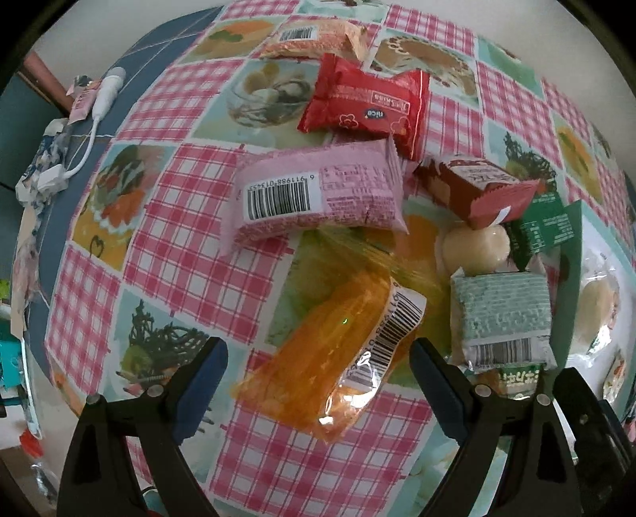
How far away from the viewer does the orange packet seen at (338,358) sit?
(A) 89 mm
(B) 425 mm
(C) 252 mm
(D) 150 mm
A
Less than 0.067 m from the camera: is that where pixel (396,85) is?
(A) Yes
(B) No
B
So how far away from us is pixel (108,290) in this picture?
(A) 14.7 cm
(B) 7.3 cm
A
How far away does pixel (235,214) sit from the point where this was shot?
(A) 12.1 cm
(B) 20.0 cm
A
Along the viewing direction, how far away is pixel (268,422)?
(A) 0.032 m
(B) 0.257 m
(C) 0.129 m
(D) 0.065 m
C
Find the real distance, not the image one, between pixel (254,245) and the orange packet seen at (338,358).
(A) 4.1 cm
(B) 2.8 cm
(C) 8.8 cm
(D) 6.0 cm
C
